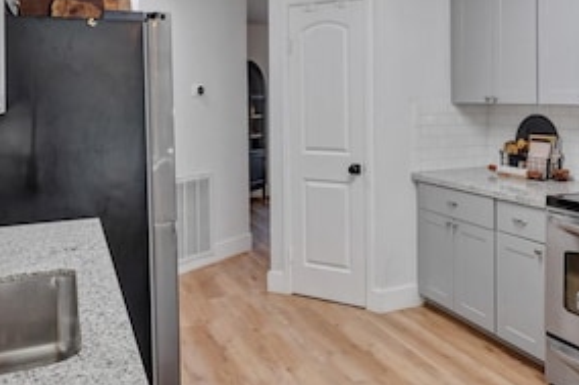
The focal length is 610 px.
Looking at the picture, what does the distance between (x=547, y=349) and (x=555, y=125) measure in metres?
1.35

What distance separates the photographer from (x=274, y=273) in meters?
4.36

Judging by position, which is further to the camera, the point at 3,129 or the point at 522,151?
the point at 522,151

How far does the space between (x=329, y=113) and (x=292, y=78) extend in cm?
36

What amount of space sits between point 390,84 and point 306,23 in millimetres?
715

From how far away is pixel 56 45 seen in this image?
101 inches

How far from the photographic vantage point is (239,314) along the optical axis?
13.1 ft

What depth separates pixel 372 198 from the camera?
3.85m

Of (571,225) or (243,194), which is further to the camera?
(243,194)

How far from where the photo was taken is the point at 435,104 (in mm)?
3906

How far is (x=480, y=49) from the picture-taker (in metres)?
3.58

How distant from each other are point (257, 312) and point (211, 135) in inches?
65.5

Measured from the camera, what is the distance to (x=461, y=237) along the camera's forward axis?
11.5 feet

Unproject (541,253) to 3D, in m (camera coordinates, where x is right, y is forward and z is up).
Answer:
(1.24, 2.94, -0.29)

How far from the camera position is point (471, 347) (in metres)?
3.38

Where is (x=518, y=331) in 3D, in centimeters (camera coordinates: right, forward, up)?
(118, 313, -69)

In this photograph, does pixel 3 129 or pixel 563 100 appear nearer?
pixel 3 129

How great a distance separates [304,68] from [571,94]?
1730mm

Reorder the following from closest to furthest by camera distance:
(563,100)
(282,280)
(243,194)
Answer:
(563,100), (282,280), (243,194)

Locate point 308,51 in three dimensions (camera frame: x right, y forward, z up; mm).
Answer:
(138, 3979, 939)

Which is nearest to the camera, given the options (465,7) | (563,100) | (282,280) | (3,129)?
(3,129)

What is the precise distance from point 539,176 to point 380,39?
1254 millimetres

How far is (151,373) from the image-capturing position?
285 cm
